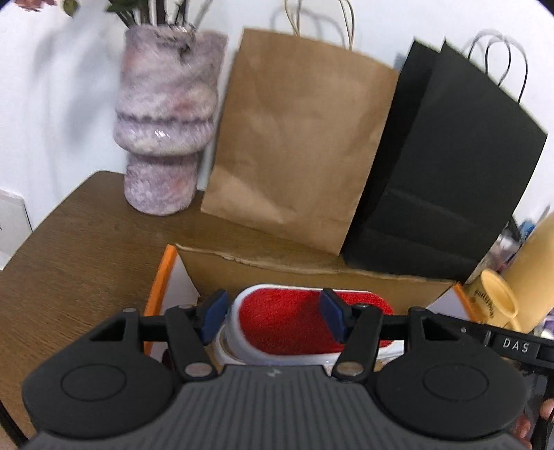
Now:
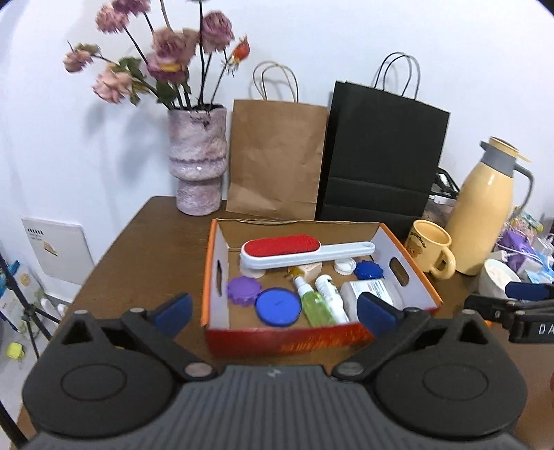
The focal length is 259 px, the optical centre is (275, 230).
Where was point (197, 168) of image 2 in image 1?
[155, 134]
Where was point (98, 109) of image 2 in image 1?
[49, 41]
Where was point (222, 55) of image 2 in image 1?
out of view
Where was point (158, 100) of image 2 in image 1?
[110, 8]
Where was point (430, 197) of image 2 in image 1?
[497, 240]
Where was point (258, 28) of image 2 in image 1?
out of view
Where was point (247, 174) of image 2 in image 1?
[245, 156]
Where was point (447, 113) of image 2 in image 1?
[545, 136]
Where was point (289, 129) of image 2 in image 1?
[333, 91]
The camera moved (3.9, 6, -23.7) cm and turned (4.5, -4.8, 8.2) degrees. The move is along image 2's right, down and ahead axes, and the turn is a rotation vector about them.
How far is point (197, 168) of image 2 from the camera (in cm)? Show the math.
Same point in image 1: (155, 134)
Lens distortion: too large to triangulate
Depth ~ 49.8 cm
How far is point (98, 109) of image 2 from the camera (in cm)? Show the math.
Same point in image 1: (49, 41)
Lens distortion: too large to triangulate
Depth ~ 52.7 cm
